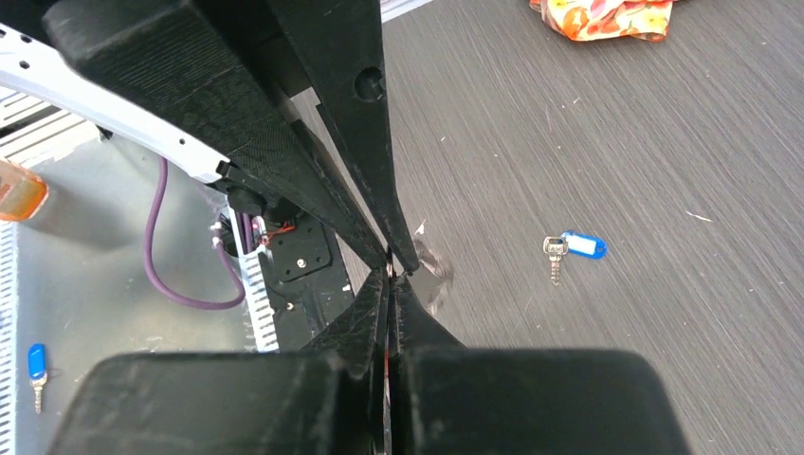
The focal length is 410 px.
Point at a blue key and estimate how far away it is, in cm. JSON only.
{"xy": [587, 245], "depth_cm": 43.2}
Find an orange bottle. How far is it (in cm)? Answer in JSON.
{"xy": [24, 187], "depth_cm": 58.0}
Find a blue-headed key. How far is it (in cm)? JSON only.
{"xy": [37, 364], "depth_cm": 52.5}
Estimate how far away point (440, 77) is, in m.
0.545
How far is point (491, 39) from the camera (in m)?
0.547
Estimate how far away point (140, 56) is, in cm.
6.7
